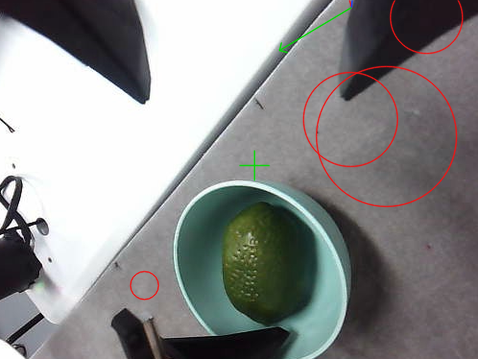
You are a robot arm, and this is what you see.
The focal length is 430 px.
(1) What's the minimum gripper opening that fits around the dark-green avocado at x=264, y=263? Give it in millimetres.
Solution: 51 mm
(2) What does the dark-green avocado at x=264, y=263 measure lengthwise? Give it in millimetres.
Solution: 80 mm
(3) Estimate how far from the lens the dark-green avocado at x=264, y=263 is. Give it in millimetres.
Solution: 264 mm
